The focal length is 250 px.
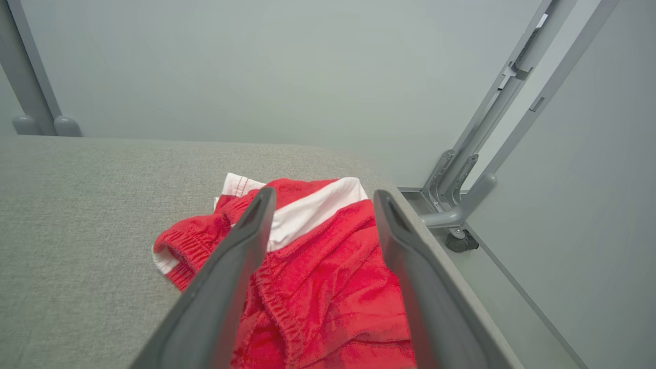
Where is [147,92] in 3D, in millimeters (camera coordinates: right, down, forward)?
(-351, -175, 478)

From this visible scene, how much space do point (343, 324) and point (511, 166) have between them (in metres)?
0.641

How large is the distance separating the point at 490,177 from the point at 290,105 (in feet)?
1.757

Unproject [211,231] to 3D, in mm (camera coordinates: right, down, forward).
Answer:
(-75, 33, 162)

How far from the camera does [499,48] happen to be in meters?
0.591

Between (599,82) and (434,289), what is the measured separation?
2.101ft

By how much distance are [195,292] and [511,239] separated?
723 mm

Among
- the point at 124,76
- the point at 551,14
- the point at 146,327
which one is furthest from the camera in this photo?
the point at 551,14

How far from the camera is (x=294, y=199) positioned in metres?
0.168

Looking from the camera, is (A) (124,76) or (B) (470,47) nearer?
(A) (124,76)

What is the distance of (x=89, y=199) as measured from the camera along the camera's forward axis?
0.195 m

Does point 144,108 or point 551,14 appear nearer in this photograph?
point 144,108

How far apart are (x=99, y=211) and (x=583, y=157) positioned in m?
0.737

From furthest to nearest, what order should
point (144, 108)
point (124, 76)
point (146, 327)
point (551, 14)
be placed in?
point (551, 14) > point (144, 108) > point (124, 76) > point (146, 327)

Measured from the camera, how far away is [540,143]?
53.4cm

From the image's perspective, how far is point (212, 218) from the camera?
0.167 metres

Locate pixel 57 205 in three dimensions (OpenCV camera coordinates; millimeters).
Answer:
(-209, 19, 184)

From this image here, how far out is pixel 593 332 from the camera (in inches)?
16.77

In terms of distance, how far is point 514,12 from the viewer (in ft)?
1.771

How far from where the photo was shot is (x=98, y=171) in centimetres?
22.4

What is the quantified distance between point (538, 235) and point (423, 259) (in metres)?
0.644

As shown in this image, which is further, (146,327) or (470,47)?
(470,47)

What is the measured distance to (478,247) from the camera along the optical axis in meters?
0.683
